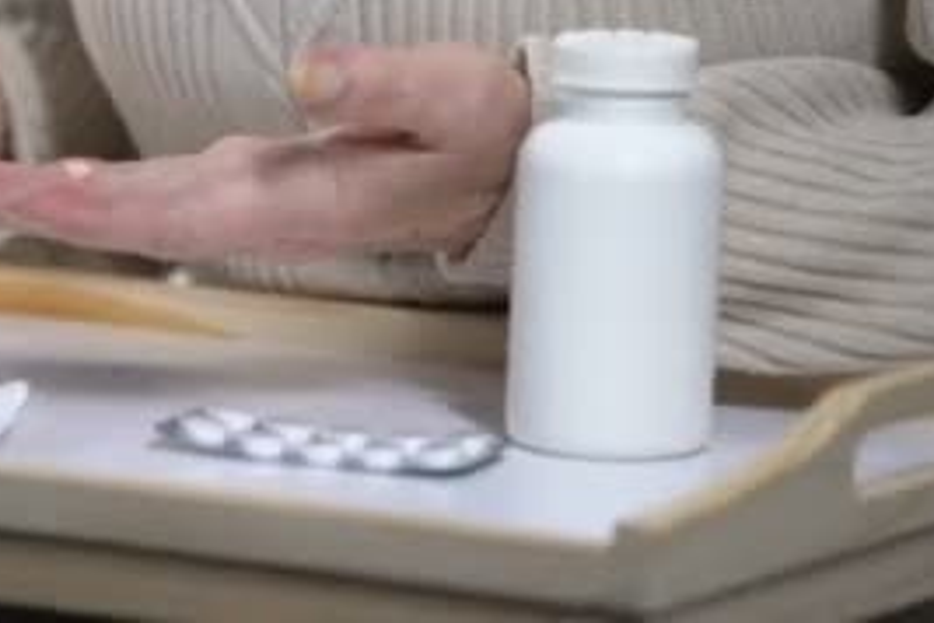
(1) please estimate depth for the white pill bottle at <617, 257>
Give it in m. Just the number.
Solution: 1.375
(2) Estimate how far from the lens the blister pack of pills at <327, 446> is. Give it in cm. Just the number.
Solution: 136.5
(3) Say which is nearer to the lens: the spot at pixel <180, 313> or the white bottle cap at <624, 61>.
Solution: white bottle cap at <624, 61>
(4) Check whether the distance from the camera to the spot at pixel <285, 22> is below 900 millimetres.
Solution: No.
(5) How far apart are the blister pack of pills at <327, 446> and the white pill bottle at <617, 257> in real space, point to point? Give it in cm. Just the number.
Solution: 9.6
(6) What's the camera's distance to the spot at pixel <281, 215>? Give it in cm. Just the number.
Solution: 144.9
